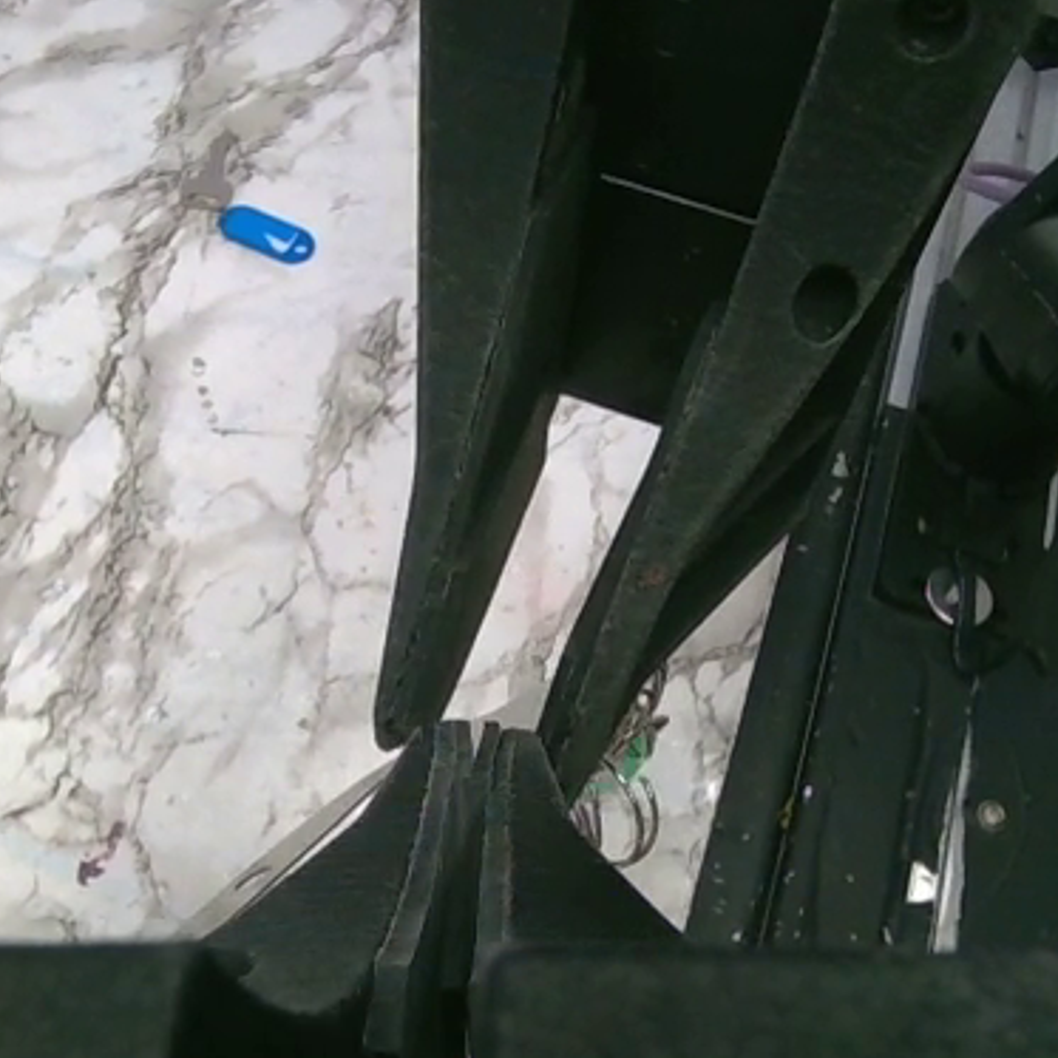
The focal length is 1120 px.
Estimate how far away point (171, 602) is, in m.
0.44
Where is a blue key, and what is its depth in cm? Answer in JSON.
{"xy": [279, 239], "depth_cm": 53.3}
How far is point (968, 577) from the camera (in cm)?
49.1
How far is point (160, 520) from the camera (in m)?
0.46
